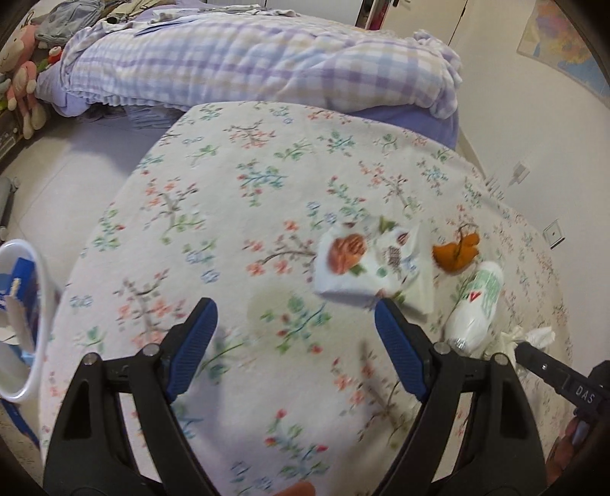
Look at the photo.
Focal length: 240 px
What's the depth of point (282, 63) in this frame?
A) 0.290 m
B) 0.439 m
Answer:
A)
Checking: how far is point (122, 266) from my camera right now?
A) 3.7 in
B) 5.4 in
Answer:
B)
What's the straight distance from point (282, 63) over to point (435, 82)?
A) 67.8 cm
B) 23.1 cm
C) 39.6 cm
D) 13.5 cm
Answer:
B)
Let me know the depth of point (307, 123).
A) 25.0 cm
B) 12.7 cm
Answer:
A)
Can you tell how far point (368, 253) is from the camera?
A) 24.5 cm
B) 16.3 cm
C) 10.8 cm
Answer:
B)
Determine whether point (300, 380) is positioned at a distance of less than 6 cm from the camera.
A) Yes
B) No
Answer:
B)
